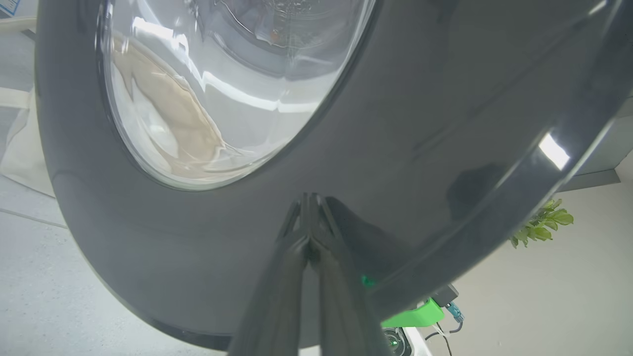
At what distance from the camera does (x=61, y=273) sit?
43.4 cm

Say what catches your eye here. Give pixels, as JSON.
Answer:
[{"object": "green plant", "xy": [544, 225]}]

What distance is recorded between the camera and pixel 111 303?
19.84 inches

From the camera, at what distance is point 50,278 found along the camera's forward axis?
1.366 feet

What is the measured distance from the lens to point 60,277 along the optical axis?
431 mm

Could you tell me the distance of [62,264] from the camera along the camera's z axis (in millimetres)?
436

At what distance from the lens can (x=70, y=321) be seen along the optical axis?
1.411ft
